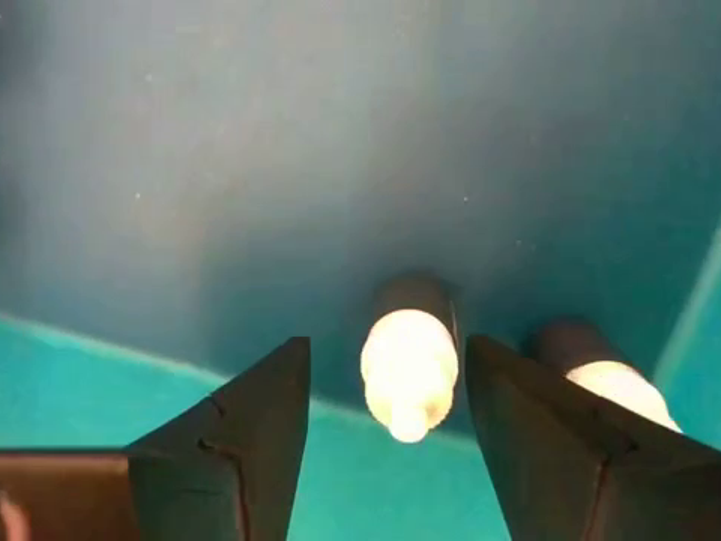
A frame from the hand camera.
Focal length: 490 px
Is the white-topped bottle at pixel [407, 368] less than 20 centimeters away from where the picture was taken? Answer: yes
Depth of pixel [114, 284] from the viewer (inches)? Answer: 5.0 inches
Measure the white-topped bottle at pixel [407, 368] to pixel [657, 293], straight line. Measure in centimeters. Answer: 6.5 centimeters
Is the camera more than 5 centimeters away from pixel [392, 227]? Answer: yes
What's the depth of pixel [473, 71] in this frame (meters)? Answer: 0.103 meters
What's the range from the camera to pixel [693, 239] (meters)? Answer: 0.106 meters
